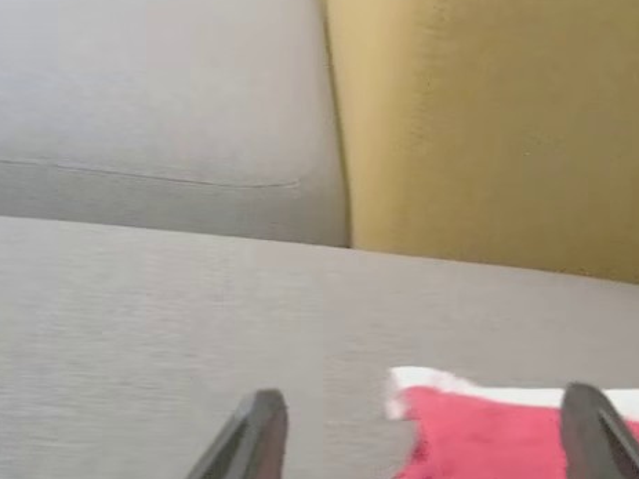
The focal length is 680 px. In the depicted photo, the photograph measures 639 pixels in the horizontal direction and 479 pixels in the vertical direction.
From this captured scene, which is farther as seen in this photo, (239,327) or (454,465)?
(239,327)

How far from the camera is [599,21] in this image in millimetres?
446

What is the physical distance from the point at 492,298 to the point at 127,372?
0.678 ft

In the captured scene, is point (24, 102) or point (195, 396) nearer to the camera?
point (195, 396)

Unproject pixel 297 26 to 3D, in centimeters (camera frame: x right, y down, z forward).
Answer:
(-2.6, -28.4, 99.7)

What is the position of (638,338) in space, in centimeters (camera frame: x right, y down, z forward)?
(18.2, 5.5, 36.7)

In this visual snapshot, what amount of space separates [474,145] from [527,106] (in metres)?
0.045

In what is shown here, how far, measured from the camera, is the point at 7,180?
0.558 m

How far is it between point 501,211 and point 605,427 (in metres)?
0.430

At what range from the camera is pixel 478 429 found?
0.158 metres

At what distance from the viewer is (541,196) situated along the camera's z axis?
0.501 m

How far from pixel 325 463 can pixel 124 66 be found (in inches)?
20.82

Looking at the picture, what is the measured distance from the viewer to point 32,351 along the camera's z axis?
11.22 inches

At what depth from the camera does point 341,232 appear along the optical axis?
62.5 centimetres

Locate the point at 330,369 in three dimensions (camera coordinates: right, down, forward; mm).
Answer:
(5, 56, 294)

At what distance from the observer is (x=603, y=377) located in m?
0.317

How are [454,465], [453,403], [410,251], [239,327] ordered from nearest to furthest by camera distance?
[454,465] < [453,403] < [239,327] < [410,251]

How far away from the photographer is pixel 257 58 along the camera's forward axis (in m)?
0.806

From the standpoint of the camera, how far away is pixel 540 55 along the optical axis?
457mm

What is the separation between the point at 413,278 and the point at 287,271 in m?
0.074

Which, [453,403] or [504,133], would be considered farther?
[504,133]

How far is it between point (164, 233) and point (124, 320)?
0.114 m

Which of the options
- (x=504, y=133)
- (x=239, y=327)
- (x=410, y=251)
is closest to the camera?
(x=239, y=327)
